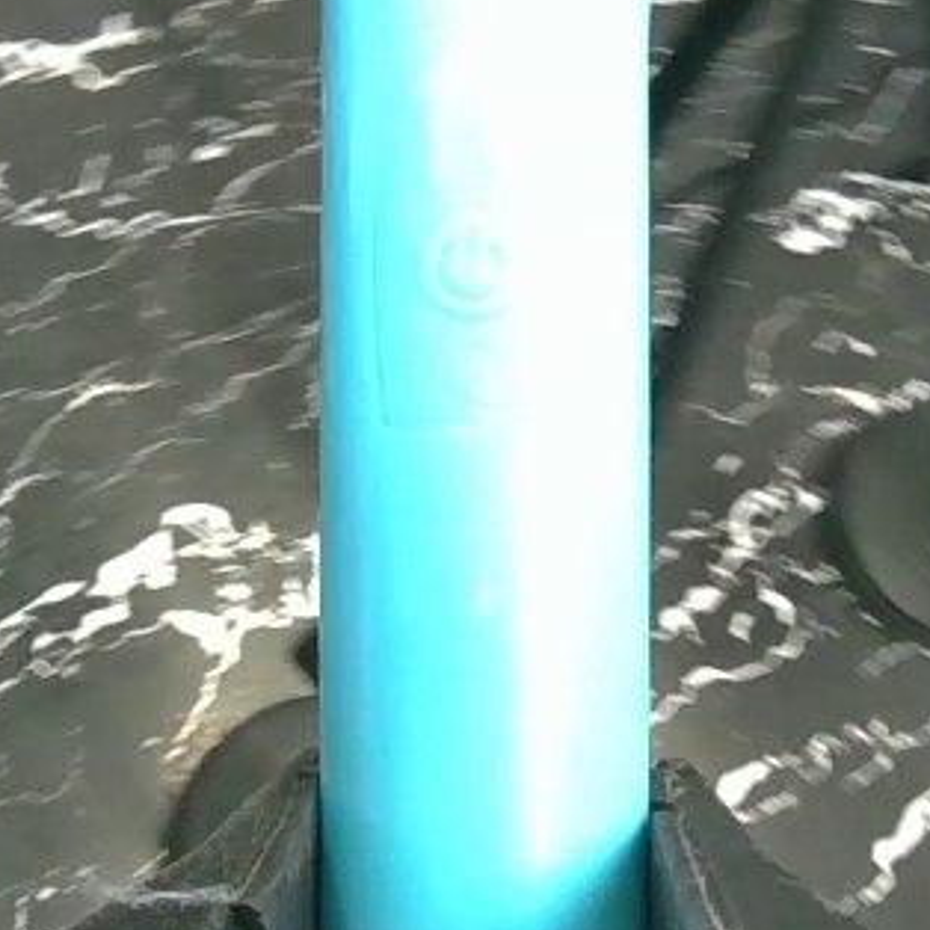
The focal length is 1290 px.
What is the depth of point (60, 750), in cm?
42.3
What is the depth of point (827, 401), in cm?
56.5
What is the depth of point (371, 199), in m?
0.12
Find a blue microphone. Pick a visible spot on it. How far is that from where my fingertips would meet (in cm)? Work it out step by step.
Where the fingertips would meet: at (494, 781), depth ≈ 14.9 cm
Blue microphone: at (484, 439), depth ≈ 11.4 cm
Ahead = object depth − fingertip depth = 11.4 − 14.9 = -3.5 cm
Right of the fingertips ≈ 0.1 cm
Down from the fingertips ≈ -3.4 cm
Total distance = √(ahead² + right² + down²) = √((-3.5)² + 0.1² + (-3.4)²) = 4.9 cm
